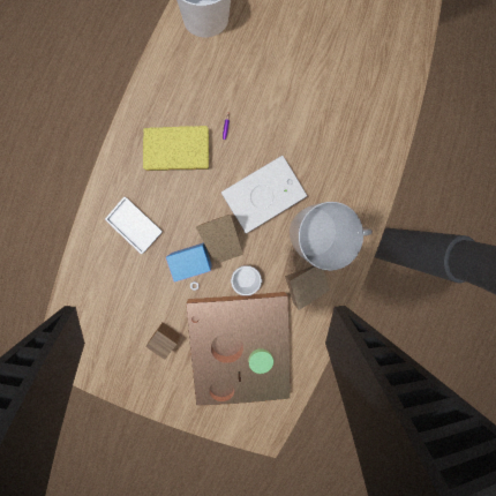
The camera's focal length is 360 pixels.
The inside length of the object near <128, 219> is 8.0 cm.
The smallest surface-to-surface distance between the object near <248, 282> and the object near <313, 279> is 4.3 cm.
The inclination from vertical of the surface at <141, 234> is 90 deg.
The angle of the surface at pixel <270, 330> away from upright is 90 deg.
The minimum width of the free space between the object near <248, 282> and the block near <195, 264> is 3.5 cm.
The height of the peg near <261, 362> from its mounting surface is 1.3 cm.
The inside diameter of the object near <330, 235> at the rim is 9.2 cm.
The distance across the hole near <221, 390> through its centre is 4.3 cm.
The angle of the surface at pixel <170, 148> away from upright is 90 deg.
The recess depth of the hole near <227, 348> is 3.0 cm.
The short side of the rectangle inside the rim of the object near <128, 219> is 4.6 cm.
